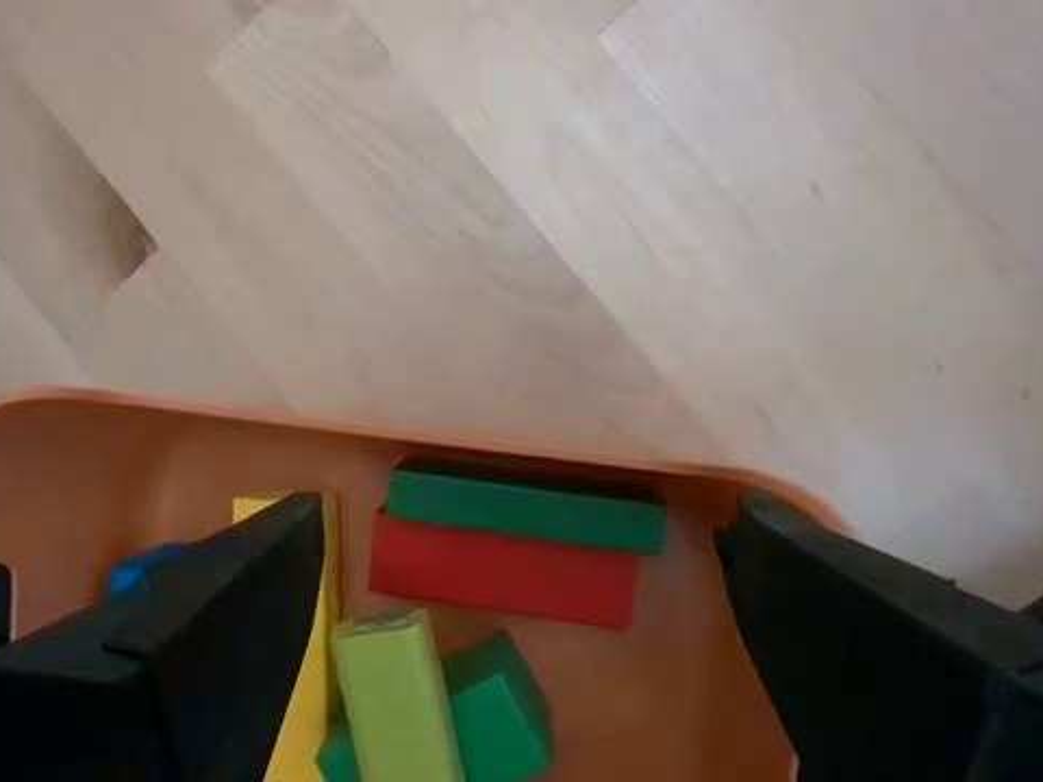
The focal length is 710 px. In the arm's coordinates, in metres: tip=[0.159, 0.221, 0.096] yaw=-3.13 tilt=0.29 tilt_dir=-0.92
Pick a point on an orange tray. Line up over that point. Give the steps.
Orange tray: at (48, 437)
Where the gripper would land: (551, 449)
Gap right in the image ≈ -0.123 m
Gap up in the image ≈ 0.000 m
Image right, in the arm's axes = (cos(yaw), sin(yaw)) = (cos(-3.13), sin(-3.13)) = (-1.000, -0.012)
Image up, in the arm's axes = (-sin(yaw), cos(yaw)) = (0.012, -1.000)
Move = gap right * image right + gap up * image up = -0.123 * (-1.000, -0.012) + 0.000 * (0.012, -1.000) = (0.123, 0.001) m
Goal = tip + move = (0.159, 0.221) + (0.123, 0.001) = (0.282, 0.222) m
Distance to move = sqrt(0.123^2 + 0.001^2) = 0.123 m
Lined up before the move (within 0.02 m)? 0.123 >= 0.02, so no
